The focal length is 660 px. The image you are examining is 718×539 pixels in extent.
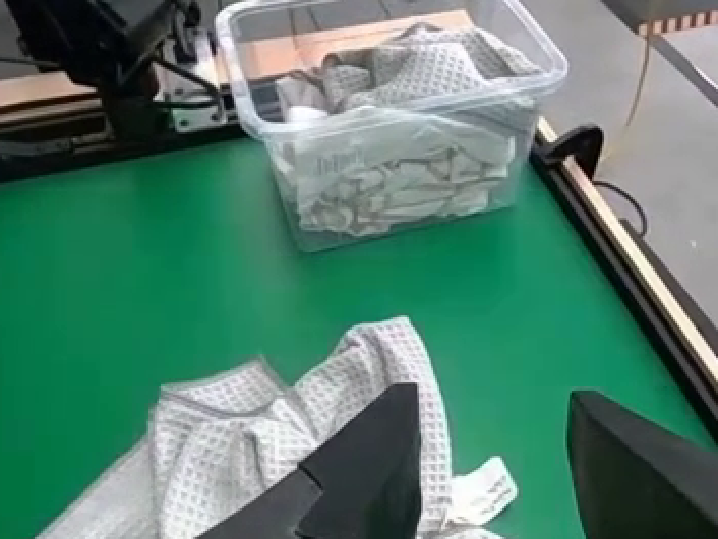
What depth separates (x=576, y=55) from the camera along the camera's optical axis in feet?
7.807

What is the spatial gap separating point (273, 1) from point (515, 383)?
0.383 metres

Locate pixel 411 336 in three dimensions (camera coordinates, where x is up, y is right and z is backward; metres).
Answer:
(-0.050, 0.041, -0.490)

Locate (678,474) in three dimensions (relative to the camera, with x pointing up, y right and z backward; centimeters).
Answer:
(-2.3, 3.6, -6.9)

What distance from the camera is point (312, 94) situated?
528 mm

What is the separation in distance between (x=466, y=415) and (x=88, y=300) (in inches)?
12.96

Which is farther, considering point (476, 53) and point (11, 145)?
point (11, 145)

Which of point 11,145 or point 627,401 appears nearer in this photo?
point 627,401

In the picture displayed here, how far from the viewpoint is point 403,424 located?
8.8cm

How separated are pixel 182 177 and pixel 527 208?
13.31 inches

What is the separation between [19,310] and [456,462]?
0.380 meters

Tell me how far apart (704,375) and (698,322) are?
10.2 cm

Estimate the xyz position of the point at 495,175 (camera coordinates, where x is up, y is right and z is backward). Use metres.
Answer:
(0.083, 0.122, -0.578)

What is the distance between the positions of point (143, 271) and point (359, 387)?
0.763 ft

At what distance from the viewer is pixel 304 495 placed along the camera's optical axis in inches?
2.66

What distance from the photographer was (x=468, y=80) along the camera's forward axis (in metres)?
0.507

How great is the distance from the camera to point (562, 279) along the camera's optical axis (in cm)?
56.1

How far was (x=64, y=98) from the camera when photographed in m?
0.744

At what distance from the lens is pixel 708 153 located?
1.996 meters

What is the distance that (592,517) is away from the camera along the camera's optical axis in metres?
0.088

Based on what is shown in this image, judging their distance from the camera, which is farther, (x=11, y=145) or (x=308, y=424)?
(x=11, y=145)
